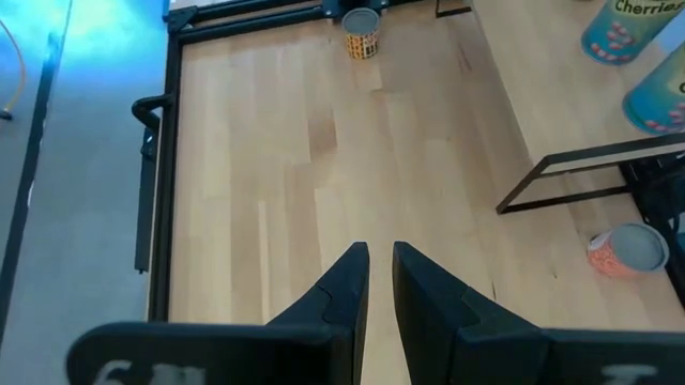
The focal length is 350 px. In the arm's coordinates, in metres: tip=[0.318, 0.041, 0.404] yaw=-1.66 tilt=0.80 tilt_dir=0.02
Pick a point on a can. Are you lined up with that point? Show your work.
Can: pixel (628, 21)
Where the gripper would land if lowered straight down: (386, 336)
Offset right in the picture ≈ 0.274 m
Offset up in the picture ≈ 0.298 m
Picture right, in the arm's axes = (cos(yaw), sin(yaw)) = (cos(-1.66), sin(-1.66)) = (-0.089, -0.996)
Picture up, in the arm's axes = (-sin(yaw), cos(yaw)) = (0.996, -0.089)
Move = offset right × picture right + offset up × picture up = 0.274 × (-0.089, -0.996) + 0.298 × (0.996, -0.089) = (0.272, -0.299) m
New position = tip + move = (0.318, 0.041) + (0.272, -0.299) = (0.590, -0.258) m
Length of the move = √(0.272² + (-0.299)²) = 0.404 m
Lined up (within 0.02 m)? 0.404 ≥ 0.02, so no
